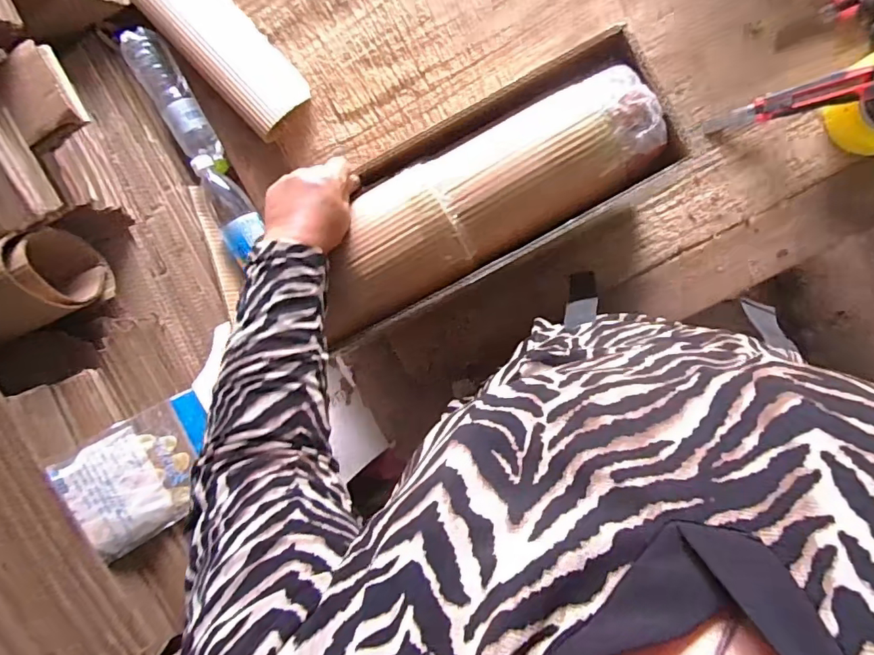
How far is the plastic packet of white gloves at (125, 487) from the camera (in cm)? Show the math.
Endpoints: (59, 499), (203, 409)
Real size ≈ 19.8 cm
Size in the image = √((203 - 59)² + (499 - 409)²) = 170 px
Focal length ≈ 500 px
Distance = focal length × real size / size in the image = 500 × 19.8 / 170 = 58.2 cm
